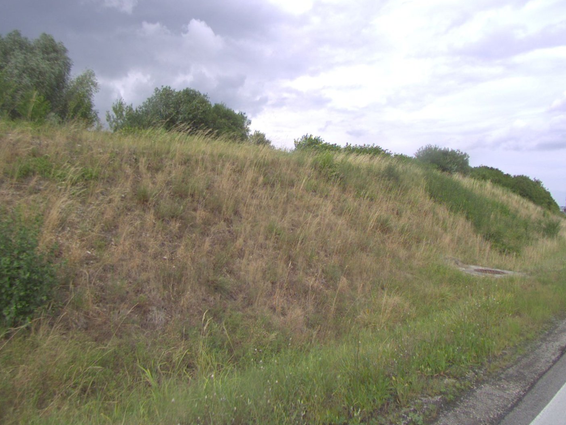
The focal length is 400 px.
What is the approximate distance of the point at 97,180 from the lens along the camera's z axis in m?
7.50

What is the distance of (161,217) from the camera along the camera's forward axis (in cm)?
729

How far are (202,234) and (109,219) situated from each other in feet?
5.62

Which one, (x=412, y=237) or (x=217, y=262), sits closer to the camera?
(x=217, y=262)

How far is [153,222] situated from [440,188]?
51.2ft

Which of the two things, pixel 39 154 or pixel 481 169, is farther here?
pixel 481 169

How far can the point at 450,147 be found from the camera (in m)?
60.7

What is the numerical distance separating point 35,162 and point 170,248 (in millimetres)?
2927

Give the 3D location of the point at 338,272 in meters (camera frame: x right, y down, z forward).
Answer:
(1.16, 1.22, 8.55)

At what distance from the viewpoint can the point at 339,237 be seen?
1034 cm

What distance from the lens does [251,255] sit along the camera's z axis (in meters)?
7.70

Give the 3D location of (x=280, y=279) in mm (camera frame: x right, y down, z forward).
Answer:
(-53, 1209, 7518)

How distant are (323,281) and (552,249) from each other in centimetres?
1553

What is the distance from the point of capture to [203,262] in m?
6.80

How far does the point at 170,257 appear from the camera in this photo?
6.46 meters

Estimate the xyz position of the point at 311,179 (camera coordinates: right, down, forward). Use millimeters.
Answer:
(879, -972, 12436)

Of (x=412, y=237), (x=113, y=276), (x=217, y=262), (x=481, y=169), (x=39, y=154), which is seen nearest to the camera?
(x=113, y=276)

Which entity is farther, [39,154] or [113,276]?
[39,154]

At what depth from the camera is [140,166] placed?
8.63 metres

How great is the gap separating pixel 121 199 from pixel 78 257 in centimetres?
206

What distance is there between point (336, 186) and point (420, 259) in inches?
142

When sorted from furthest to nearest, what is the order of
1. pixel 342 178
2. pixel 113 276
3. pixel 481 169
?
pixel 481 169
pixel 342 178
pixel 113 276

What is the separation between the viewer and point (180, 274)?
623 cm
